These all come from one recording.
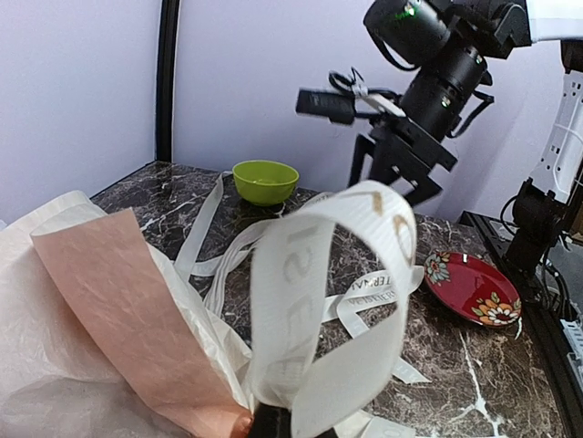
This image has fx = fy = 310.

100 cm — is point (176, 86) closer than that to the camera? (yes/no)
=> Yes
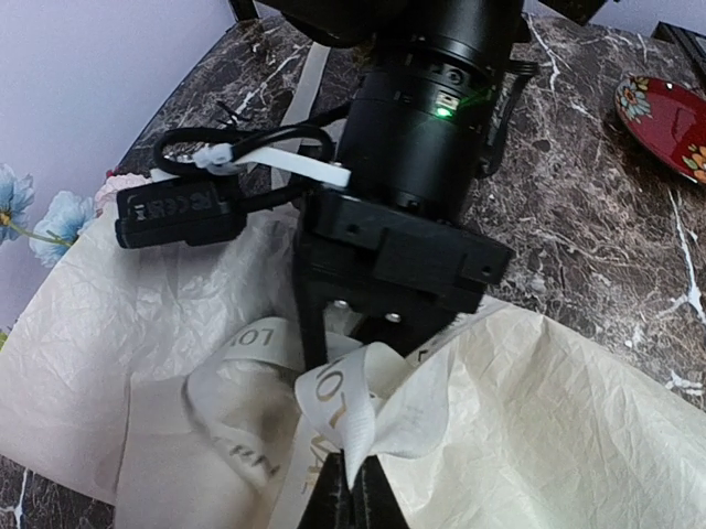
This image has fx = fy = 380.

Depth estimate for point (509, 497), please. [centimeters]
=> 15.2 cm
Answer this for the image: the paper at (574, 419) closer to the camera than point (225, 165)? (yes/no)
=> No
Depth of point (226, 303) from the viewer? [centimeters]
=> 21.7 cm
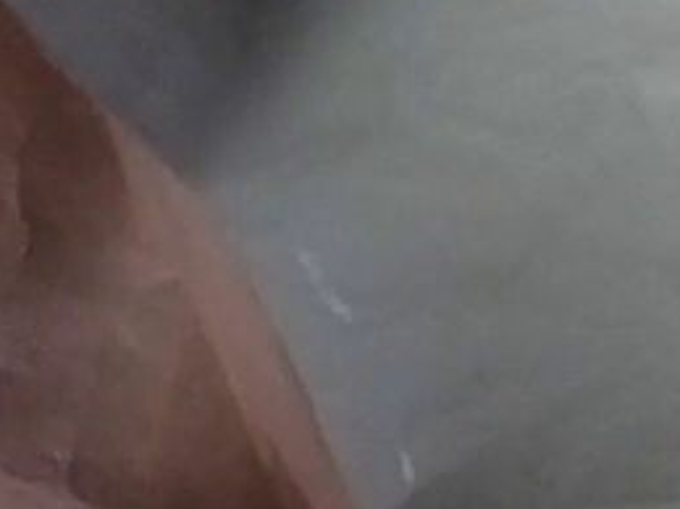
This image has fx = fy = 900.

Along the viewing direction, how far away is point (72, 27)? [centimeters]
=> 6.3 cm
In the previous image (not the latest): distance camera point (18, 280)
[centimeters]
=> 31.8 cm
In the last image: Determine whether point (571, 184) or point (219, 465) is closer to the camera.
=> Point (571, 184)
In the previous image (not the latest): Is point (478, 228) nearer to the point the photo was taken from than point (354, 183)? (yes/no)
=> No
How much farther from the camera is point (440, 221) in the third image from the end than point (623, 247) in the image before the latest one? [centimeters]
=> 34.4 cm
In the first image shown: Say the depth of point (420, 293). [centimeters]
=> 37.0 cm
